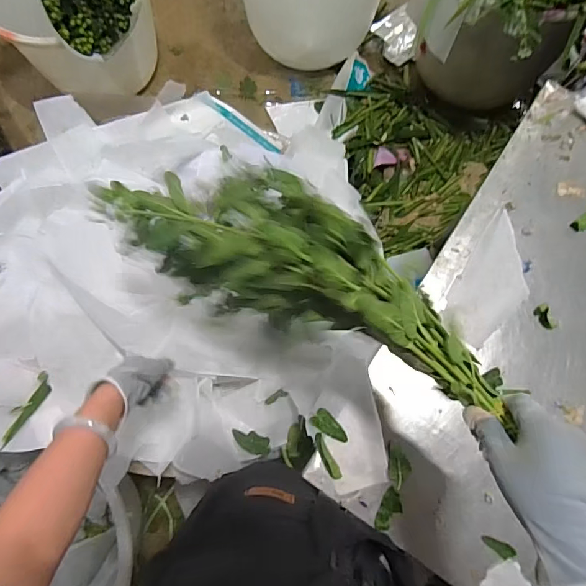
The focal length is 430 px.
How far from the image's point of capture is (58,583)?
0.922 m

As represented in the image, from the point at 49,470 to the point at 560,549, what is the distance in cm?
41.1

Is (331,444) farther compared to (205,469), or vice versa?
(205,469)

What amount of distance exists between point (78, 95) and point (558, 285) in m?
1.566

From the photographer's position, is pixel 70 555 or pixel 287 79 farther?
pixel 287 79

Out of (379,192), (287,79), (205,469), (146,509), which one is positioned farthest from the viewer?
(287,79)

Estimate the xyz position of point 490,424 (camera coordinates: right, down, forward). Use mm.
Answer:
(167, 111, 363)

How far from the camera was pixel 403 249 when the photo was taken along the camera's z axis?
59.13 inches

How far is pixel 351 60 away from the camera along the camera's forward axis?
1.664 meters

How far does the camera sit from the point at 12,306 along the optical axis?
0.790 metres

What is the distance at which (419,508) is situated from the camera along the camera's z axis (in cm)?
59.9

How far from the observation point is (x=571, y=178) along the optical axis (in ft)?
2.357

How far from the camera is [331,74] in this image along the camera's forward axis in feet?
5.777

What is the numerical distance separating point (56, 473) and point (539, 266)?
69.3cm

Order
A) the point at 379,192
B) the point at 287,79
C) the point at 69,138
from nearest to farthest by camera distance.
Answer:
the point at 69,138 → the point at 379,192 → the point at 287,79

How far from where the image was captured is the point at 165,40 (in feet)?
5.857

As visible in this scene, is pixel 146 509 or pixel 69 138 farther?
pixel 146 509

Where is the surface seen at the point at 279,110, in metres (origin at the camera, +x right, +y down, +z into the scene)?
(-0.052, -0.709, 1.673)

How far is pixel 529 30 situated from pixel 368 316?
44.97 inches

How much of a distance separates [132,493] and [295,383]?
763 mm

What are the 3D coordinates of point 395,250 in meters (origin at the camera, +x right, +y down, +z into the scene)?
(0.355, -0.148, 1.493)

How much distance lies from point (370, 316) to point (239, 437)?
40.4 cm

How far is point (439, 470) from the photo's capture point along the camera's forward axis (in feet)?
1.938
